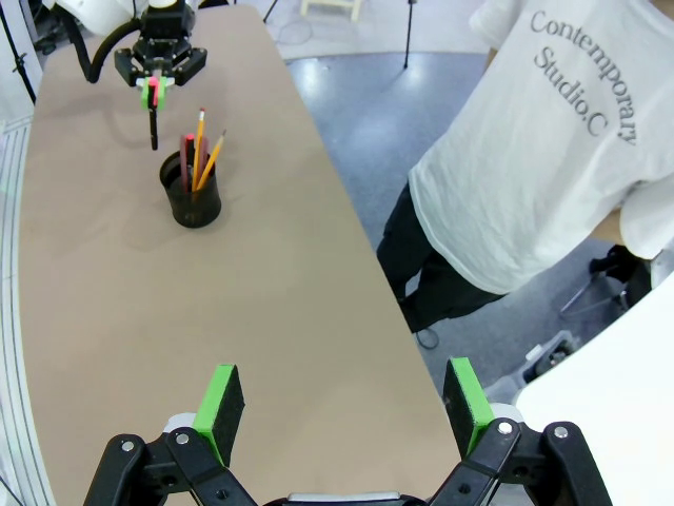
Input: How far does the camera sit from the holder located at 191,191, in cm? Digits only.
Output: 51.1
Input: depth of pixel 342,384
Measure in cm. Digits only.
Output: 51.7
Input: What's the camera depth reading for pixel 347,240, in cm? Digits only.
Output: 61.4
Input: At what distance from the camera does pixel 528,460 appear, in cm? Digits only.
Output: 8.1
